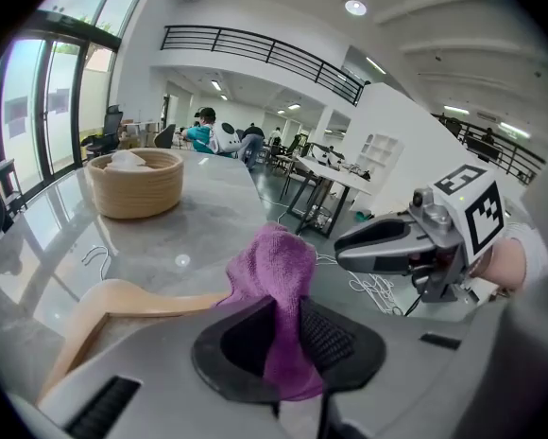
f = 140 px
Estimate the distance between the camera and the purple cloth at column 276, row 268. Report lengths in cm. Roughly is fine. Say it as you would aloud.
Ten centimetres.

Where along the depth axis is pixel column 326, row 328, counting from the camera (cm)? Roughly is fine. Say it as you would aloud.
Seven centimetres.

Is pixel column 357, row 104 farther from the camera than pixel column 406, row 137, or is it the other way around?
Pixel column 357, row 104.

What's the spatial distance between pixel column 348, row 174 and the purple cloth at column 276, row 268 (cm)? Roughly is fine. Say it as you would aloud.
Three hundred seventy-four centimetres.

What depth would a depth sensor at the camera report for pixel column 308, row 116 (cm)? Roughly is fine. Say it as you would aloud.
Four hundred eighty-nine centimetres.

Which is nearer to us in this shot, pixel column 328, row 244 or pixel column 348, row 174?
Pixel column 328, row 244.

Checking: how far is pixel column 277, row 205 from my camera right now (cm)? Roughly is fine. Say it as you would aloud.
Two hundred twenty-one centimetres.

